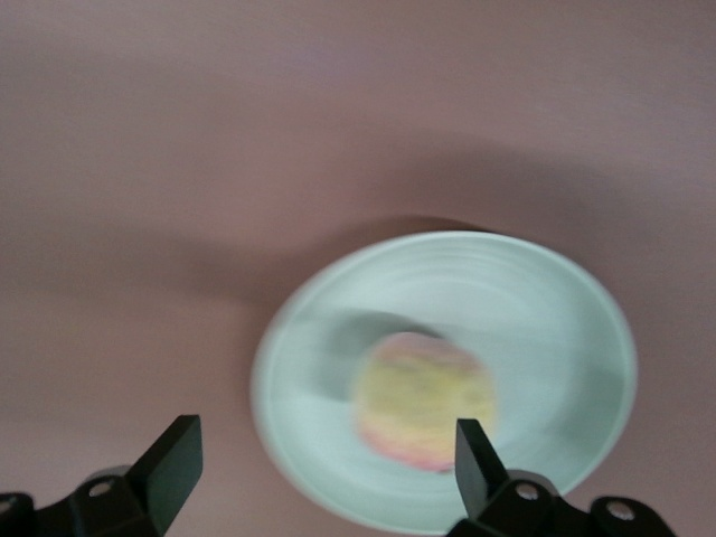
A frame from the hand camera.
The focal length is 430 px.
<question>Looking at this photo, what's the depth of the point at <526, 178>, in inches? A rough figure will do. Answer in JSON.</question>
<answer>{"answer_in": 9}</answer>
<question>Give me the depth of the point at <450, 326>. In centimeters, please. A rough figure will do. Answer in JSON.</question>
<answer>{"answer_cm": 27}</answer>
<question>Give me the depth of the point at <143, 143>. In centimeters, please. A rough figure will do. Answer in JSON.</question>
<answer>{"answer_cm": 24}</answer>
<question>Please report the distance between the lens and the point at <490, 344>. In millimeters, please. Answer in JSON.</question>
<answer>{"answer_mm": 273}</answer>
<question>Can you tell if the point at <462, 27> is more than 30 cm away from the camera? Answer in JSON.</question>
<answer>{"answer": false}</answer>
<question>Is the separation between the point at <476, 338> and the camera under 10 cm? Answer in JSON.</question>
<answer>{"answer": false}</answer>
